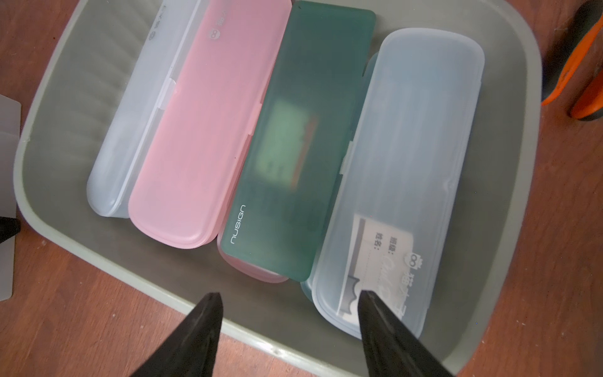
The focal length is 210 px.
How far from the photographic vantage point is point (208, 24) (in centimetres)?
18.7

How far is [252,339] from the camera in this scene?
12.7 centimetres

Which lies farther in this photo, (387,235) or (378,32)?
(378,32)

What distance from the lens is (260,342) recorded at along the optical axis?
126 mm

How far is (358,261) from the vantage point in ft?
0.478

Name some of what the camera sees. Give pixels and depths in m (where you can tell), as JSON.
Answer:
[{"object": "frosted white case", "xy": [131, 114], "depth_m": 0.189}, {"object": "grey-green storage box", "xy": [32, 183]}]

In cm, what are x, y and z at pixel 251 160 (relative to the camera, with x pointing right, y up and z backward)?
(-3.2, 1.8, -16.1)

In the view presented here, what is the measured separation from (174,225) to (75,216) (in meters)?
0.087

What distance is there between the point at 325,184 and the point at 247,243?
0.229ft

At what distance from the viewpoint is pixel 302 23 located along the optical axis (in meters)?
0.176

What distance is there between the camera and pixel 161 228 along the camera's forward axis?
0.162 m

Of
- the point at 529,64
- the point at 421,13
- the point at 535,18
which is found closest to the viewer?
the point at 529,64

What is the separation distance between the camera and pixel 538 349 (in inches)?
6.57

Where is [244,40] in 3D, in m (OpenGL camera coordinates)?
(-0.042, 0.116, -0.179)

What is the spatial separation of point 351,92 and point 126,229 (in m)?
0.218

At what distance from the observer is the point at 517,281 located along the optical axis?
0.173m

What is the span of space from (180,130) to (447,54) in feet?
0.703

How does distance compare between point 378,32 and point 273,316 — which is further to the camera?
point 378,32
